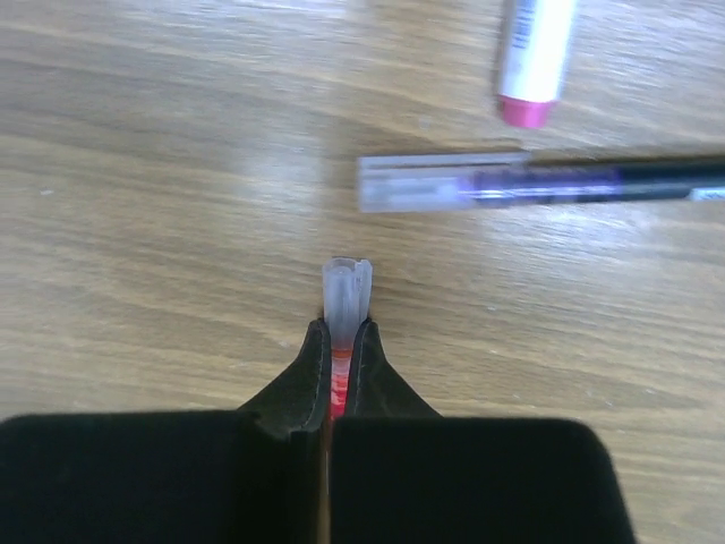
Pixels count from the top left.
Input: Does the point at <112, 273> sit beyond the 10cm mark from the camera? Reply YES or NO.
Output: YES
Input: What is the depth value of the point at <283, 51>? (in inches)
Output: 4.3in
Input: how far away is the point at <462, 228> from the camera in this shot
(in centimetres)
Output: 13.0cm
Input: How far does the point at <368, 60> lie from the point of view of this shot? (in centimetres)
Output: 10.8cm
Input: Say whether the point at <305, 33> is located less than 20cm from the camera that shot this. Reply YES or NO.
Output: YES
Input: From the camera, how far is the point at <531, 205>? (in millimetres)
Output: 118mm
